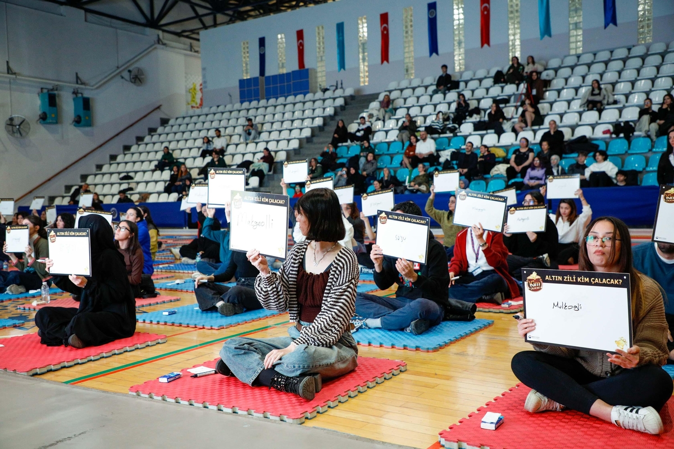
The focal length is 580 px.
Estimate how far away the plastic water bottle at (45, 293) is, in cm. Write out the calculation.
Endpoints: (45, 281), (45, 303)
True size ≈ 26.6 cm
Apparent size = 303 − 281 = 22 px
Distance from the camera = focal length × true size / apparent size = 580 × 26.6 / 22 = 701.3 cm
